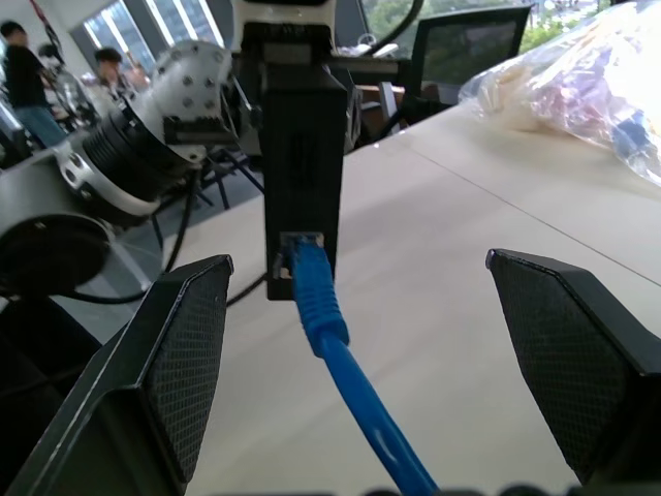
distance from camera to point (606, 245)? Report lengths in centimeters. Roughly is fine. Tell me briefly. Point (606, 245) is at a depth of 33 centimeters.
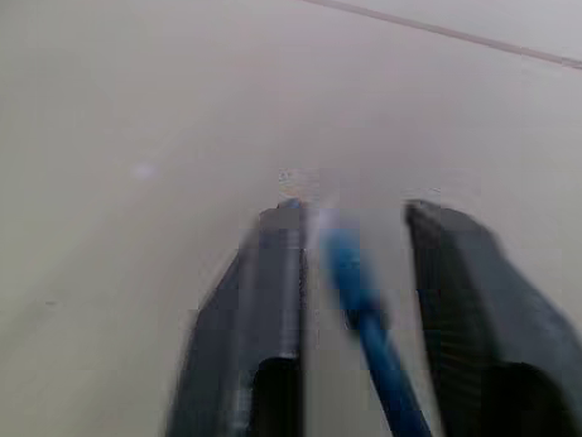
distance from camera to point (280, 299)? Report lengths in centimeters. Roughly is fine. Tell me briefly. Point (280, 299) is at a depth of 7 centimeters.
